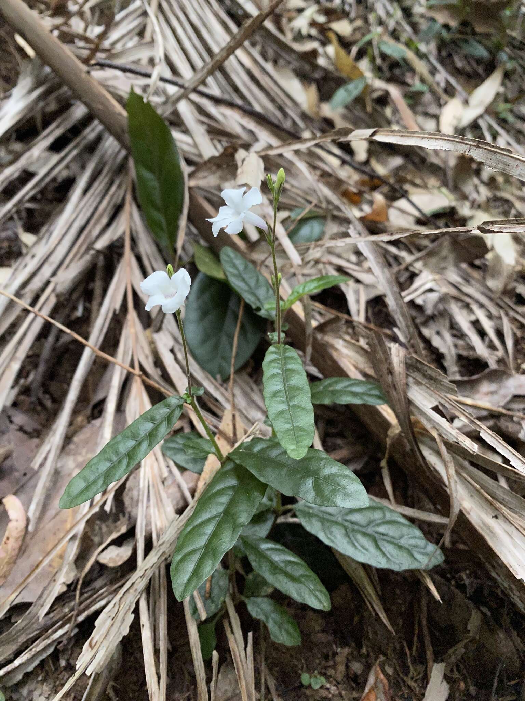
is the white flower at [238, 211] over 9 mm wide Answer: Yes.
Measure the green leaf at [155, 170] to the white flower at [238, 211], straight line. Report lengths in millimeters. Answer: 149 mm.
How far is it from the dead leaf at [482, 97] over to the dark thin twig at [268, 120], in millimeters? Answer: 203 mm.
